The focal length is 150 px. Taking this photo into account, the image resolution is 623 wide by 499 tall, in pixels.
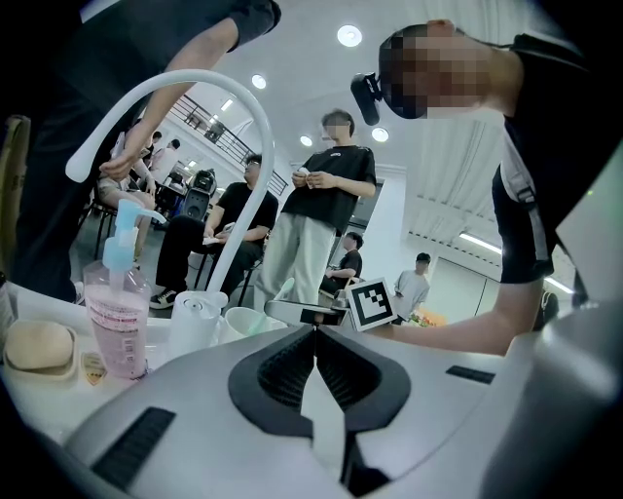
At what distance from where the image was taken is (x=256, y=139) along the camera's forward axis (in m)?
4.970

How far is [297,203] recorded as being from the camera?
816mm

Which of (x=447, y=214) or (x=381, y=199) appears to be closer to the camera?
(x=447, y=214)

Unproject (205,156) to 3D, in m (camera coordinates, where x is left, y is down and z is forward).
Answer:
(3.648, -3.218, 3.919)

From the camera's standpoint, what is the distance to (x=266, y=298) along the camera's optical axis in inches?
34.15

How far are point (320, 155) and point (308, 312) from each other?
1050 millimetres

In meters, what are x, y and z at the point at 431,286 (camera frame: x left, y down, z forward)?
(-3.290, 0.999, 3.330)

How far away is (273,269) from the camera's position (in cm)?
84.9

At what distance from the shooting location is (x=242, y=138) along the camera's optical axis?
4.641 metres

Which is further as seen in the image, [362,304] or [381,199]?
[381,199]

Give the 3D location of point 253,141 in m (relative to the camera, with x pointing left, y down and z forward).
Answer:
(2.350, -4.361, 4.936)

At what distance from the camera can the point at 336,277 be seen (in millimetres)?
1693

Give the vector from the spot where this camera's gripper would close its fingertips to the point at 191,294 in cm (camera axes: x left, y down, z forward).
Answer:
(15.0, 0.0, 3.1)

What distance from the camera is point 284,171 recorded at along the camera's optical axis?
6.451 m

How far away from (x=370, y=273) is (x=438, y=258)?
204.0cm

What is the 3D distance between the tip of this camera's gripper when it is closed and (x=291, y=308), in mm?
123

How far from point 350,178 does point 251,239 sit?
0.760 metres

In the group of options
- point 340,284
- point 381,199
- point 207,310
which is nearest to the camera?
point 207,310

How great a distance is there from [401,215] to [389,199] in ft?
2.354

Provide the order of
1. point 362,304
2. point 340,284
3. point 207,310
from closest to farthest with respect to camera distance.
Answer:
point 207,310 < point 362,304 < point 340,284

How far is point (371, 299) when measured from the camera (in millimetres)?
199

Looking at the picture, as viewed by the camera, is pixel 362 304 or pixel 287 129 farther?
pixel 287 129

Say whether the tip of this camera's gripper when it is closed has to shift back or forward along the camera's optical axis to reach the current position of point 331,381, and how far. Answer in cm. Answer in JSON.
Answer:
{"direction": "back", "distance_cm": 3.7}

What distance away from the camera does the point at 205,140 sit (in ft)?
11.830

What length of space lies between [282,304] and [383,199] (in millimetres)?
5249

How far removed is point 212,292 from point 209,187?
7.149ft

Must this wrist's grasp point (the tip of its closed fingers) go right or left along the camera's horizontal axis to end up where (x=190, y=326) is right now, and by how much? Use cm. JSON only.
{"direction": "left", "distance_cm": 14.6}
